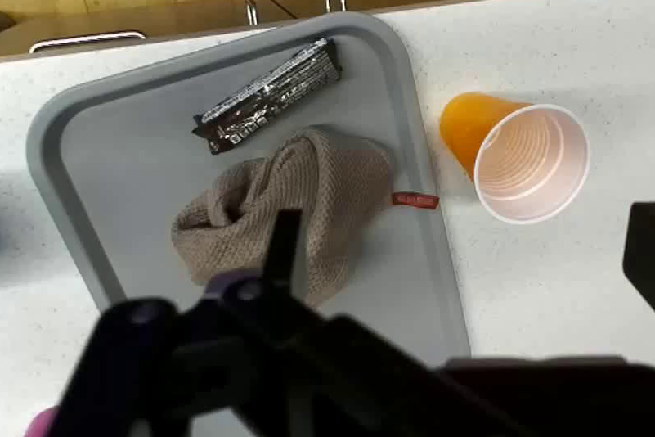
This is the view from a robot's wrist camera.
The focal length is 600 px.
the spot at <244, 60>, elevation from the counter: 0.0 cm.
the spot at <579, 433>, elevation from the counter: 42.6 cm.
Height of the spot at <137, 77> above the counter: 1.6 cm.
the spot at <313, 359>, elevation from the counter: 40.7 cm.
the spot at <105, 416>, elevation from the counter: 40.9 cm.
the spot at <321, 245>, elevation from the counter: 9.0 cm.
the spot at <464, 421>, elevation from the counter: 42.6 cm.
